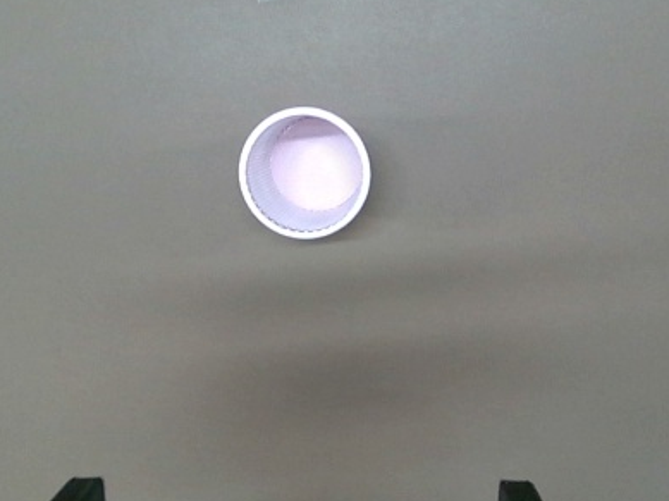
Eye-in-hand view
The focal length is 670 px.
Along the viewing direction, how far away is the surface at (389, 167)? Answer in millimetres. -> 549 mm.
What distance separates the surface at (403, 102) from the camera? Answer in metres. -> 0.54 m.
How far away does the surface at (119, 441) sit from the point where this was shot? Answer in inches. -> 24 in.
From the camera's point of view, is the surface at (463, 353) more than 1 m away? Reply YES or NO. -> NO.
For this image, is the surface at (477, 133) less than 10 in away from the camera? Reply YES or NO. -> NO.
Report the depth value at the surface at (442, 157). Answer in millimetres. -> 545 mm.
